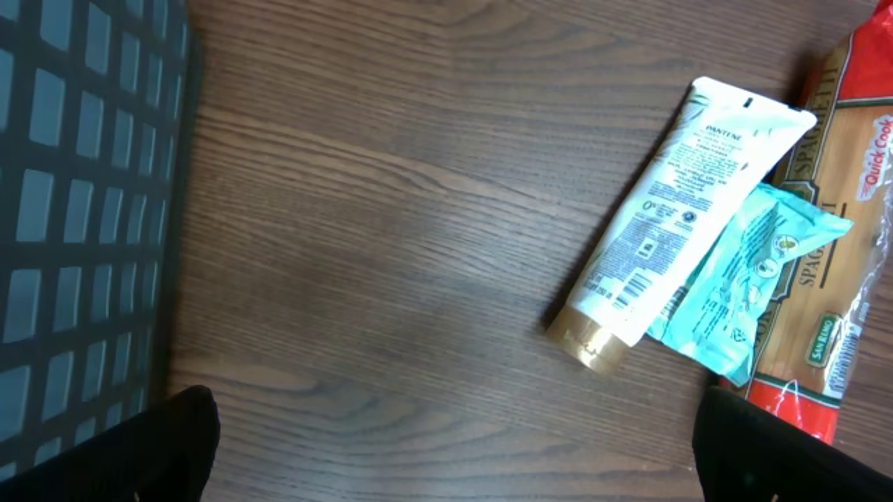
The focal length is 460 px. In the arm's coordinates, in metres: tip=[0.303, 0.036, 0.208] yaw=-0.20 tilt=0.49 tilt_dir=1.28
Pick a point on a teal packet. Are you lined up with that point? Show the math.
Teal packet: pixel (779, 227)
Spot straight below the gripper: (430, 311)
Gap right in the image ~ 0.214 m
Gap up in the image ~ 0.056 m
Image right, in the arm's axes = (cos(yaw), sin(yaw)) = (cos(-0.20), sin(-0.20)) = (0.980, -0.199)
Image up, in the arm's axes = (-sin(yaw), cos(yaw)) = (0.199, 0.980)
Move = gap right * image right + gap up * image up = 0.214 * (0.980, -0.199) + 0.056 * (0.199, 0.980) = (0.221, 0.012) m
New position = tip + move = (0.303, 0.036) + (0.221, 0.012) = (0.524, 0.048) m
Length of the move = sqrt(0.221**2 + 0.012**2) = 0.221 m
Lined up (within 0.02 m)? 0.221 >= 0.02, so no
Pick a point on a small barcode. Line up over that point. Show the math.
Small barcode: pixel (636, 285)
Spot straight below the gripper: (430, 311)
Gap right in the image ~ 0.123 m
Gap up in the image ~ 0.020 m
Image right, in the arm's axes = (cos(yaw), sin(yaw)) = (cos(-0.20), sin(-0.20)) = (0.980, -0.199)
Image up, in the arm's axes = (-sin(yaw), cos(yaw)) = (0.199, 0.980)
Move = gap right * image right + gap up * image up = 0.123 * (0.980, -0.199) + 0.020 * (0.199, 0.980) = (0.125, -0.005) m
New position = tip + move = (0.303, 0.036) + (0.125, -0.005) = (0.428, 0.031) m
Length of the move = sqrt(0.125**2 + (-0.005)**2) = 0.125 m
Already lined up (within 0.02 m)? 0.125 >= 0.02, so no
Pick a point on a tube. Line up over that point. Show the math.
Tube: pixel (736, 131)
Spot straight below the gripper: (430, 311)
Gap right in the image ~ 0.192 m
Gap up in the image ~ 0.118 m
Image right, in the arm's axes = (cos(yaw), sin(yaw)) = (cos(-0.20), sin(-0.20)) = (0.980, -0.199)
Image up, in the arm's axes = (-sin(yaw), cos(yaw)) = (0.199, 0.980)
Move = gap right * image right + gap up * image up = 0.192 * (0.980, -0.199) + 0.118 * (0.199, 0.980) = (0.212, 0.077) m
New position = tip + move = (0.303, 0.036) + (0.212, 0.077) = (0.515, 0.113) m
Length of the move = sqrt(0.212**2 + 0.077**2) = 0.226 m
Already lined up (within 0.02 m)? 0.226 >= 0.02, so no
